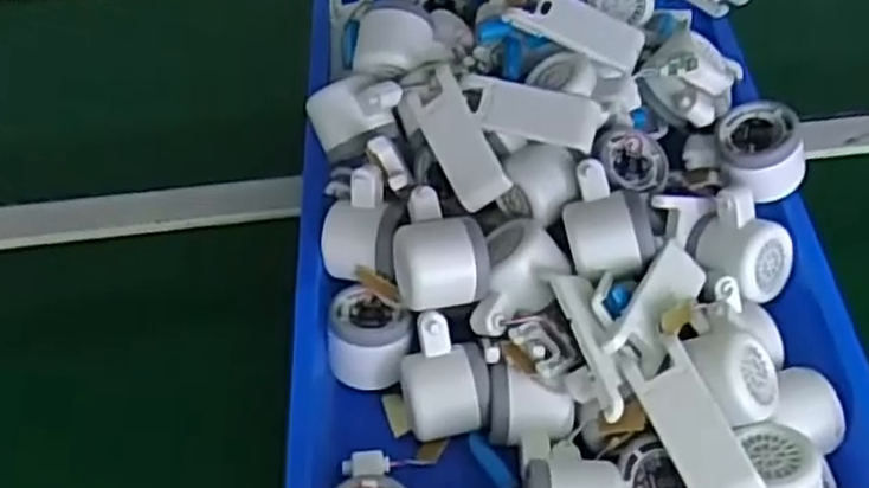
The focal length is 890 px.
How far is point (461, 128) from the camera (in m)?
0.640
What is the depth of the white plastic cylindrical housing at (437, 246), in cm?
61.6
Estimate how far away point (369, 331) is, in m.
0.598
